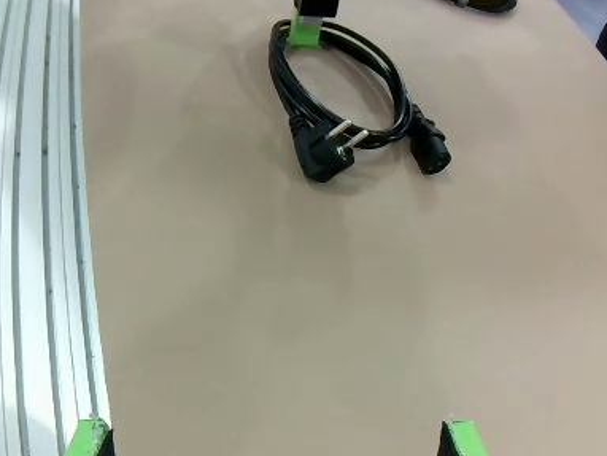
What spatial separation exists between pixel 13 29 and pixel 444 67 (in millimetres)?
539

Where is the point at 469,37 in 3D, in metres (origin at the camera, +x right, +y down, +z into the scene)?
(0.175, -0.202, 0.568)

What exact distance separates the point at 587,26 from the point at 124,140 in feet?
10.48

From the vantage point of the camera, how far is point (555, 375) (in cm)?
35.1

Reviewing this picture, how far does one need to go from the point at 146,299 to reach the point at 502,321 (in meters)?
0.23

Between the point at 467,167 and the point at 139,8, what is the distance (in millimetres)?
317

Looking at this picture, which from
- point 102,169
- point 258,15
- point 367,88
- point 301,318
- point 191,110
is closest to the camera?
point 301,318

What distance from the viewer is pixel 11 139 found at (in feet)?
1.82

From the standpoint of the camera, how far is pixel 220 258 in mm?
349

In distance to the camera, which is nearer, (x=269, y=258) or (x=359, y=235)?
(x=269, y=258)

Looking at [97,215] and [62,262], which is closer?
[97,215]

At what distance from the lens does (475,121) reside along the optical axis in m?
0.48

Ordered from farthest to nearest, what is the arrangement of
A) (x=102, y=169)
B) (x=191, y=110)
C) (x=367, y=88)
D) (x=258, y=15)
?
(x=258, y=15), (x=367, y=88), (x=191, y=110), (x=102, y=169)

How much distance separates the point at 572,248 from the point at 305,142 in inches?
8.85

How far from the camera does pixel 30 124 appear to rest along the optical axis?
0.57 m

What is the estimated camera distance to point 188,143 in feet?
1.30

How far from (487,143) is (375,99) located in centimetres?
10.1

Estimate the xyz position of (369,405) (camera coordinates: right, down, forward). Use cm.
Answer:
(3.8, 9.9, 31.3)

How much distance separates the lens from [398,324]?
34.8cm

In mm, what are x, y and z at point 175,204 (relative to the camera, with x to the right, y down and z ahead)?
(-82, -16, 365)

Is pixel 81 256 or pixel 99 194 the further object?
pixel 81 256

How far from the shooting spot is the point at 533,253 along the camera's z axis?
408 millimetres

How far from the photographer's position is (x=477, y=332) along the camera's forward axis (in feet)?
1.17
